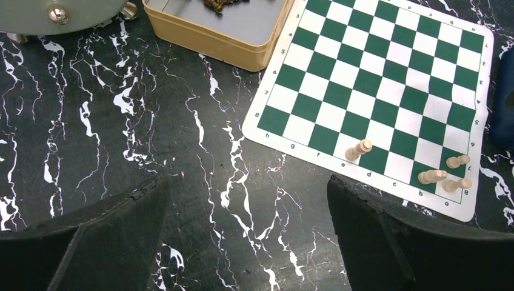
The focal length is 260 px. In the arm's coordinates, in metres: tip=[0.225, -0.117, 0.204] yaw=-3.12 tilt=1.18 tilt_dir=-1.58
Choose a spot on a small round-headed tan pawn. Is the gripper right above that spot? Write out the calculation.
Small round-headed tan pawn: at (363, 148)
Going straight down, the gripper lands at: (237, 206)
Error right in the image ≈ 0.149 m
Error up in the image ≈ 0.067 m
Image right, in the arm's axes = (cos(yaw), sin(yaw)) = (cos(-3.12), sin(-3.12)) = (-1.000, -0.022)
Image up, in the arm's axes = (-sin(yaw), cos(yaw)) = (0.022, -1.000)
Move = error right × image right + error up × image up = 0.149 × (-1.000, -0.022) + 0.067 × (0.022, -1.000) = (-0.148, -0.070) m
Target = tip + move = (0.225, -0.117) + (-0.148, -0.070) = (0.077, -0.187) m
Distance to move = √((-0.148)² + (-0.070)²) = 0.164 m
Lined up (within 0.02 m)? 0.164 ≥ 0.02, so no
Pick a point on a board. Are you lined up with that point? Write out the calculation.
Board: at (375, 77)
Going straight down, the gripper lands at: (237, 206)
Error right in the image ≈ 0.205 m
Error up in the image ≈ 0.193 m
Image right, in the arm's axes = (cos(yaw), sin(yaw)) = (cos(-3.12), sin(-3.12)) = (-1.000, -0.022)
Image up, in the arm's axes = (-sin(yaw), cos(yaw)) = (0.022, -1.000)
Move = error right × image right + error up × image up = 0.205 × (-1.000, -0.022) + 0.193 × (0.022, -1.000) = (-0.201, -0.198) m
Target = tip + move = (0.225, -0.117) + (-0.201, -0.198) = (0.024, -0.315) m
Distance to move = √((-0.201)² + (-0.198)²) = 0.282 m
Lined up (within 0.02 m)? 0.282 ≥ 0.02, so no
